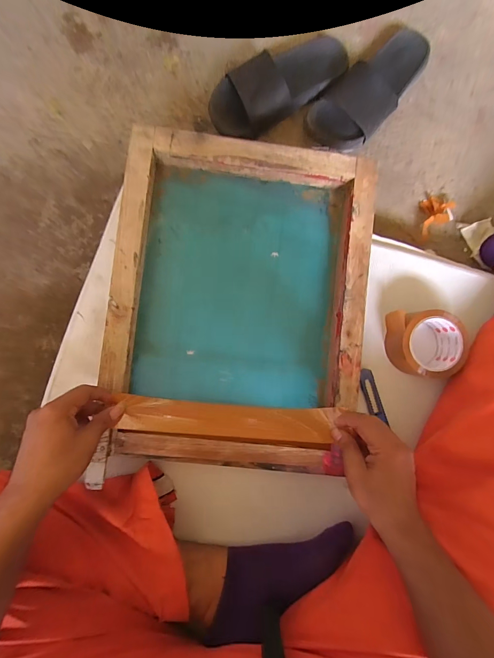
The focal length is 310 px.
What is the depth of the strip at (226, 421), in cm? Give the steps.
Edge pixels: (123, 413), (332, 430)
Real size ≈ 29.7 cm
Size in the image = √((332 − 123)² + (430 − 413)²) = 210 px
Distance from the camera = focal length × real size ÷ size in the image = 310 × 29.7 ÷ 210 = 43.8 cm
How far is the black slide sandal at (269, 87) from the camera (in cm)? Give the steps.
Edge pixels: (213, 126), (338, 39)
Real size ≈ 26.7 cm
Size in the image = √((338 − 213)² + (126 − 39)²) = 152 px
Distance from the camera = focal length × real size ÷ size in the image = 310 × 26.7 ÷ 152 = 54.5 cm
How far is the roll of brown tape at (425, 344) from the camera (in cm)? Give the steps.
Edge pixels: (383, 342), (467, 342)
Real size ≈ 12.9 cm
Size in the image = 467 − 383 = 84 px
Distance from the camera = focal length × real size ÷ size in the image = 310 × 12.9 ÷ 84 = 47.6 cm
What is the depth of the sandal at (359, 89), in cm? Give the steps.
Edge pixels: (425, 36), (317, 145)
Real size ≈ 27.6 cm
Size in the image = √((425 − 317)² + (145 − 36)²) = 153 px
Distance from the camera = focal length × real size ÷ size in the image = 310 × 27.6 ÷ 153 = 55.9 cm
